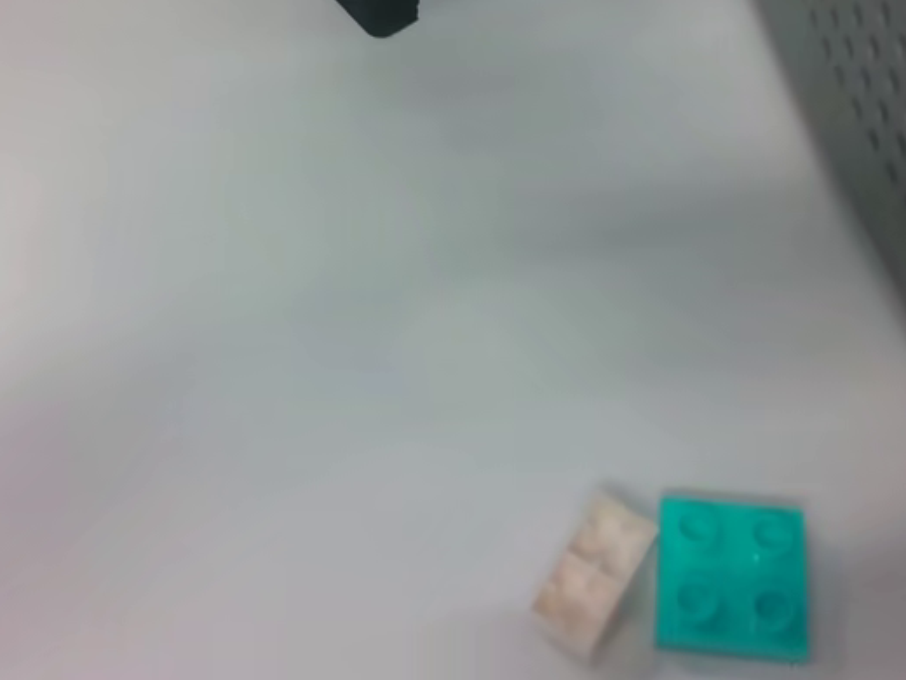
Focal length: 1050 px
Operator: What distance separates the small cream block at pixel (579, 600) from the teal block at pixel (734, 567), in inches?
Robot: 1.4 in
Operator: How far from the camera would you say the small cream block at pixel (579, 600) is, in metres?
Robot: 0.236 m
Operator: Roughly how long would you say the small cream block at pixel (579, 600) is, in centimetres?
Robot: 3.3 cm
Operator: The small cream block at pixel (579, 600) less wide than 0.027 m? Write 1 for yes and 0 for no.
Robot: 1
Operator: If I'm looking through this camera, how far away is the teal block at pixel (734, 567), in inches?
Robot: 9.2 in
